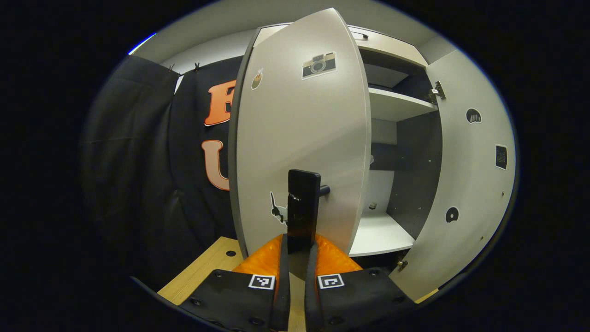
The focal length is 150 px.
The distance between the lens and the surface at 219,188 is 52.8 centimetres.
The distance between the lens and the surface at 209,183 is 53.4 centimetres.
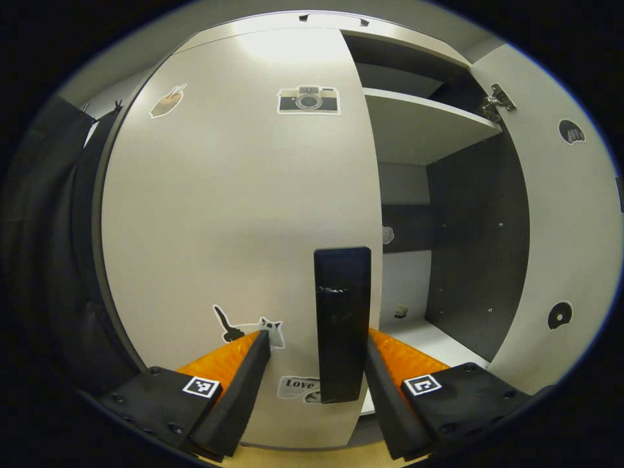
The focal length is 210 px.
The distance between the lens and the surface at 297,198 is 13.8 centimetres.
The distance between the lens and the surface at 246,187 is 13.7 centimetres.
